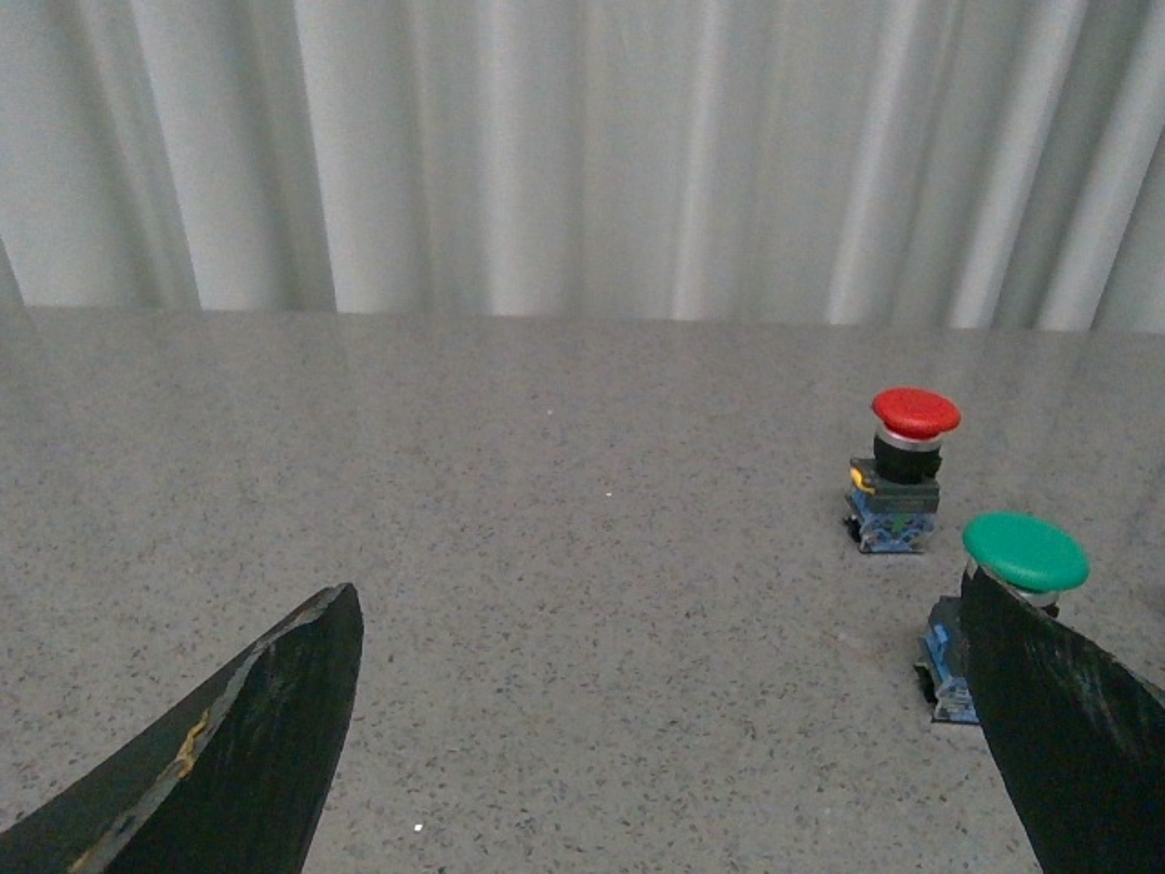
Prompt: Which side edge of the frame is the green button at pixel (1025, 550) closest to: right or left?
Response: right

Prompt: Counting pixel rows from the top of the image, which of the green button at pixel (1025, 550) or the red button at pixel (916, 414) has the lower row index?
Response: the red button

